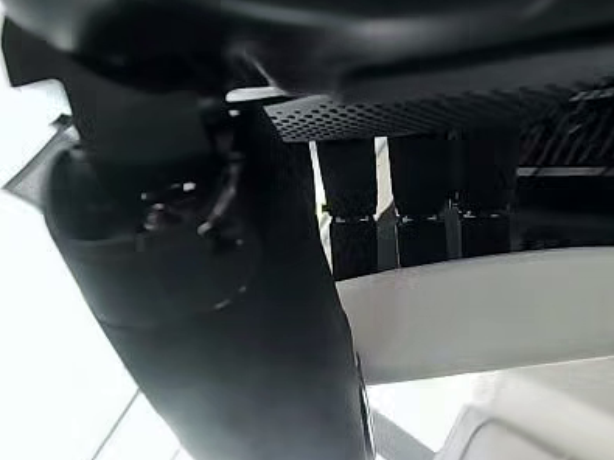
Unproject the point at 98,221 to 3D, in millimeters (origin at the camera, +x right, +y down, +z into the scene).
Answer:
(-23, -1, 56)

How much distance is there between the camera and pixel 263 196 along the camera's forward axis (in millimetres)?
62

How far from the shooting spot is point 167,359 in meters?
0.064

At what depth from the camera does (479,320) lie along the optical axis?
0.109 metres

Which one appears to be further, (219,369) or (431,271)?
(431,271)

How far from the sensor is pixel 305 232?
6.7cm

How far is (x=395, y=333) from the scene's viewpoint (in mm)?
109

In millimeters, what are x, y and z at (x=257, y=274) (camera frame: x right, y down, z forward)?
(-6, 6, 62)

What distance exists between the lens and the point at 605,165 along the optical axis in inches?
16.43

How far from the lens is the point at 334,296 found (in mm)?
75

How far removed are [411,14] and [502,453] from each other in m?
0.944

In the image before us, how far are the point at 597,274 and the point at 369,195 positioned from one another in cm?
7.2

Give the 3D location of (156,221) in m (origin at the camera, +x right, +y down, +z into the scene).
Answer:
(-0.017, -0.001, 0.058)

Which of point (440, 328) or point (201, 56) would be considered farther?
point (440, 328)

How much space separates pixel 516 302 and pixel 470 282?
0.041ft

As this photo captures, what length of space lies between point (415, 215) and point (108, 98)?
104mm

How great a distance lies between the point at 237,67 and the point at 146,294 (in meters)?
0.028

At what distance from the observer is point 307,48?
0.052m

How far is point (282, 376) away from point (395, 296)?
0.159 ft

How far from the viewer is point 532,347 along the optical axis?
0.105 metres

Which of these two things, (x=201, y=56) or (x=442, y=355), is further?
(x=442, y=355)
